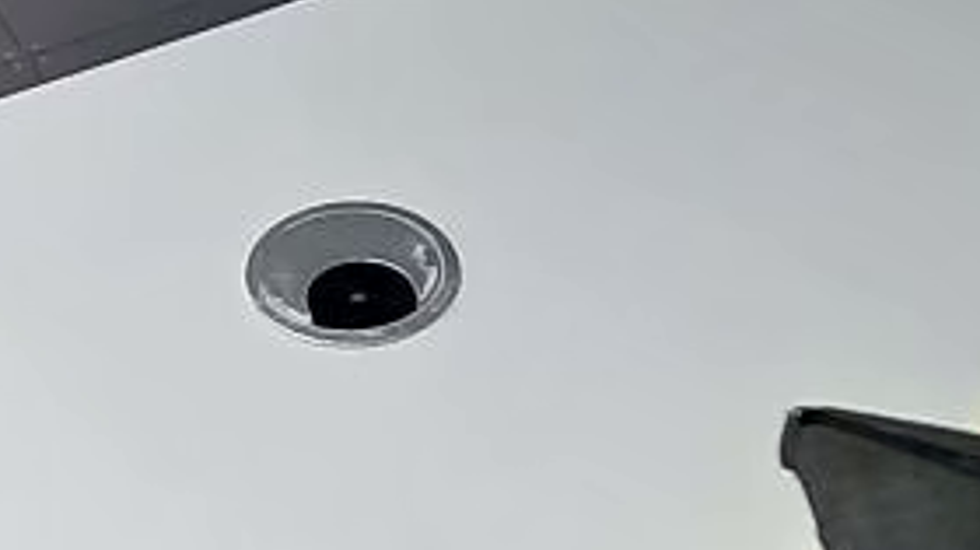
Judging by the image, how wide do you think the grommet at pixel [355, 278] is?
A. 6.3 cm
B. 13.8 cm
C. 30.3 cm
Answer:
A
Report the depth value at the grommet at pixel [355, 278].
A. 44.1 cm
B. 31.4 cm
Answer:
B
